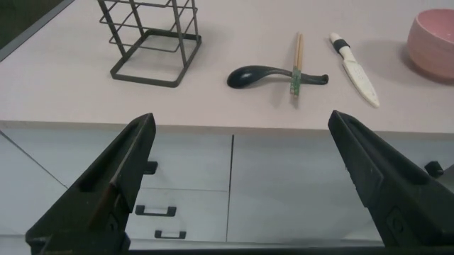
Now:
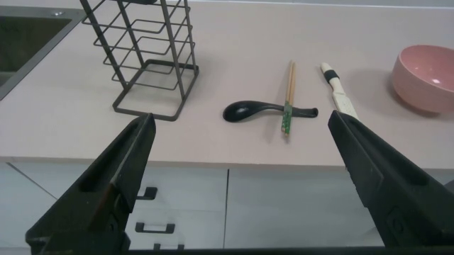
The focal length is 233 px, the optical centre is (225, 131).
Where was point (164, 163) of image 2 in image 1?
[165, 128]
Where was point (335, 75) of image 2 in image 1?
[346, 44]
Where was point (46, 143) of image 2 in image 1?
[39, 108]
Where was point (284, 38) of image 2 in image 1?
[290, 12]
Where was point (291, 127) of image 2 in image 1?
[300, 94]
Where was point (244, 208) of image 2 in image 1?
[249, 187]
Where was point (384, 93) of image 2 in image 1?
[397, 62]
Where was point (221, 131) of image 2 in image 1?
[225, 97]
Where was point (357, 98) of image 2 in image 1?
[370, 66]
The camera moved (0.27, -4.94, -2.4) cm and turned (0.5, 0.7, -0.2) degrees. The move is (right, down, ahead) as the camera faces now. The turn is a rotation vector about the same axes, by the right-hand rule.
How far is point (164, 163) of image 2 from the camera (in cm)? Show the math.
Match in image 1: (165, 128)
Lens distortion: small
With the camera's turn undone = (165, 128) rotated by (-0.5, -0.7, 0.2) degrees = (162, 130)
Parallax in y = 130 - 163 = -33 px
Pixels from centre = 130 - 131 = -1 px
Depth = (focal length * move down - pixels from centre * move ahead) / parallax = (233 * (-4.94) - (-1) * (-2.4)) / (-33) = (-1151.02 - 2.4) / (-33) = -1153.42 / (-33) = 35.0 cm
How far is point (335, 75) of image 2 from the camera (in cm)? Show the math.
Match in image 1: (346, 44)
Lens distortion: small
With the camera's turn undone = (346, 44) rotated by (-0.5, -0.7, 0.2) degrees = (342, 47)
Parallax in y = 47 - 75 = -28 px
Pixels from centre = 47 - 131 = -84 px
Depth = (focal length * move down - pixels from centre * move ahead) / parallax = (233 * (-4.94) - (-84) * (-2.4)) / (-28) = (-1151.02 - 201.6) / (-28) = -1352.62 / (-28) = 48.3 cm
